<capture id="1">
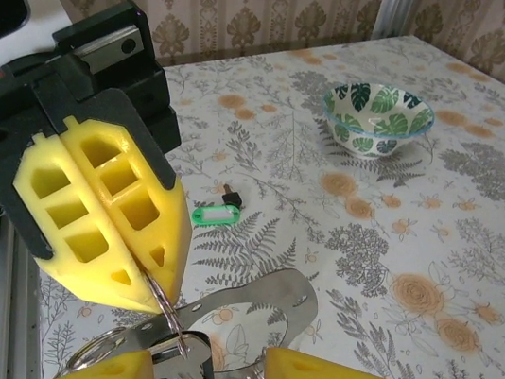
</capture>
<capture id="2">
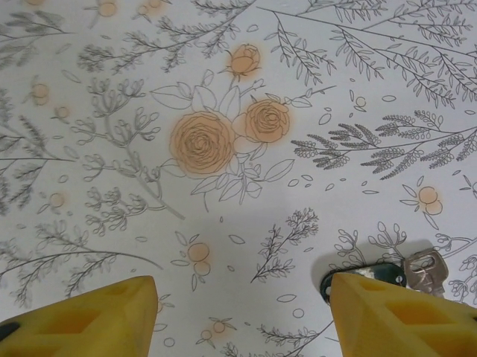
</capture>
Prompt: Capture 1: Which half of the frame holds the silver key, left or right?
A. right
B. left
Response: B

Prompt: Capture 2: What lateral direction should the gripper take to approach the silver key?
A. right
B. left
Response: A

